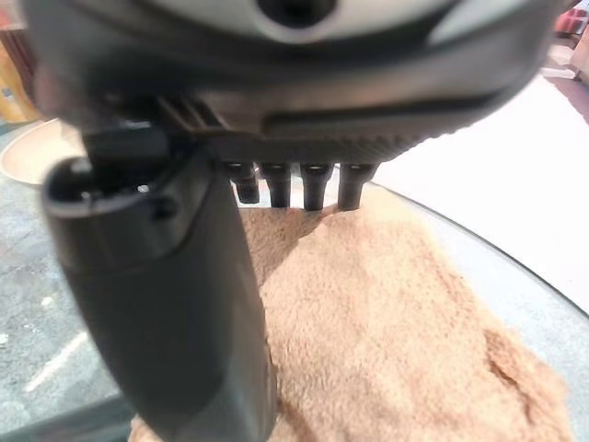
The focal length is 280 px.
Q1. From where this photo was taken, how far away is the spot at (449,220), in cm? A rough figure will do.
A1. It's 24 centimetres away.

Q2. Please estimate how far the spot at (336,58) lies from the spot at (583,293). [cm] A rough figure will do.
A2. Roughly 25 centimetres.

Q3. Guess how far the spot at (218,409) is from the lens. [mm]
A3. Somewhere near 71 millimetres.

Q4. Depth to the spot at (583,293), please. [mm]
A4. It's roughly 189 millimetres from the lens.

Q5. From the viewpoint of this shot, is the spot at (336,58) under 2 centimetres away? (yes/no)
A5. No

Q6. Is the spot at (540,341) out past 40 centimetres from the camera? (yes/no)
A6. No

